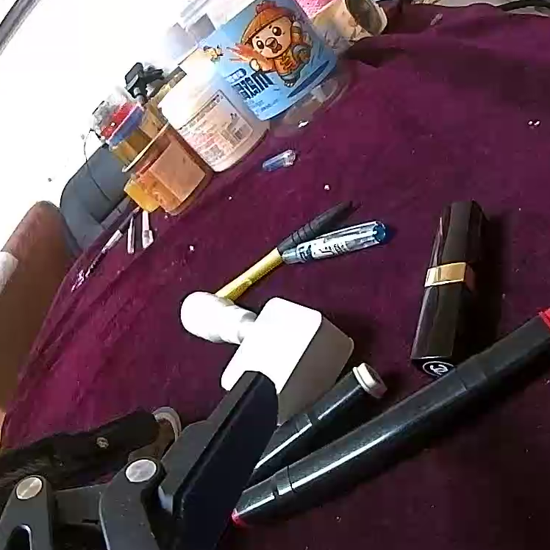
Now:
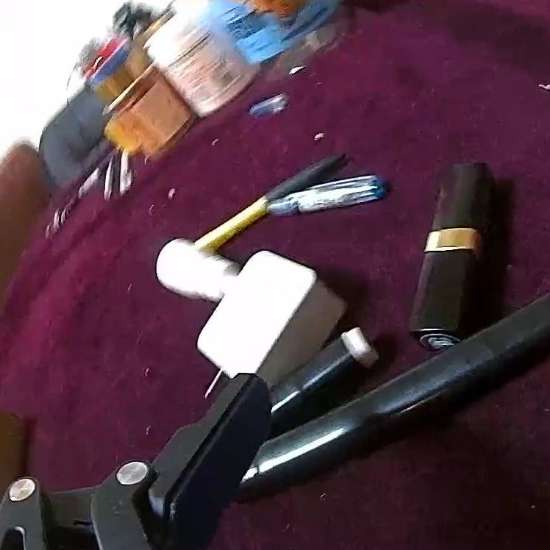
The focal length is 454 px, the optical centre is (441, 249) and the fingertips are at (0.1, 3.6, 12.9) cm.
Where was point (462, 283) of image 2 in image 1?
[457, 313]
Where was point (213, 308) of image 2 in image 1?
[233, 351]
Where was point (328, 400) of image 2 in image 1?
[340, 430]
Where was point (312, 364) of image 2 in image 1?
[325, 398]
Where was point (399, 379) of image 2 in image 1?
[402, 403]
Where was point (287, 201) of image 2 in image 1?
[300, 250]
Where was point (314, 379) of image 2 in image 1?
[327, 411]
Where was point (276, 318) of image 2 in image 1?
[290, 356]
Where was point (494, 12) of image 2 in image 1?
[484, 55]
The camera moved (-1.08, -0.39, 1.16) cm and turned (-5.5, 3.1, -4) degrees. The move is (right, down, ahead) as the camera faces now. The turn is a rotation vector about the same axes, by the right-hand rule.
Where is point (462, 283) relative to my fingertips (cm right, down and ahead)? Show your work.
Same point in image 1: (457, 313)
Lens distortion: small
Corrected for the turn = (457, 313) rotated by (5.5, -3.1, 4) degrees = (429, 269)
Disparity in x = 429 − 462 = -33 px
Pixels from centre = 429 − 441 = -12 px
Depth = (focal length × move right − pixels from centre × move ahead) / disparity = (454 × (-1.08) − (-12) × 1.16) / (-33) = (-490.32 − (-13.92)) / (-33) = -476.4 / (-33) = 14.4 cm
Right of the camera = (x − centre x) × depth / focal length = (462 − 441) × 14.4 / 454 = 0.7 cm
Down from the camera = (y − centre y) × depth / focal length = (283 − 249) × 14.4 / 454 = 1.1 cm
From the fingertips = (right, down, depth) − fingertips = (0.7, 1.1, 14.4) − (0.1, 3.6, 12.9) = (0.6, -2.5, 1.5) cm
Between the fingers? no
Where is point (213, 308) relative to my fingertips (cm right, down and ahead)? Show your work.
Same point in image 1: (233, 351)
Lens distortion: too large to triangulate
Depth ≈ 21.8 cm
Right of the camera ≈ -12.1 cm
Down from the camera ≈ 3.1 cm
From the fingertips = (right, down, depth) − fingertips = (-12.1, 3.1, 21.8) − (0.1, 3.6, 12.9) = (-12.2, -0.5, 8.9) cm
Between the fingers? no
